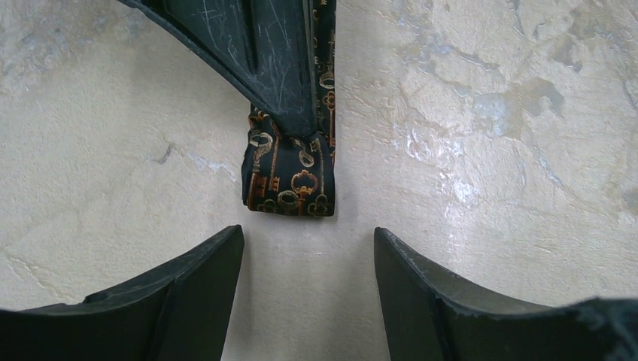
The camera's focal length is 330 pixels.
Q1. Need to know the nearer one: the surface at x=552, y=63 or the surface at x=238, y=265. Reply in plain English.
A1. Closer: the surface at x=238, y=265

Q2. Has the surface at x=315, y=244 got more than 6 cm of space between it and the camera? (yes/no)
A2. yes

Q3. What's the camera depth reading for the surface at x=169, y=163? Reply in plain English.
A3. Estimated at 16.7 cm.

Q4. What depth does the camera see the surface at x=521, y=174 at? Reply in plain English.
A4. Approximately 15.9 cm.

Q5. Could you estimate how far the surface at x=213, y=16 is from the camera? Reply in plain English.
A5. The surface at x=213, y=16 sits about 12.1 cm away.

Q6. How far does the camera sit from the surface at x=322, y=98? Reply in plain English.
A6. About 15.8 cm from the camera.

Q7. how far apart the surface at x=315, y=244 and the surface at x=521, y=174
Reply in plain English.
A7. Roughly 10.7 cm.

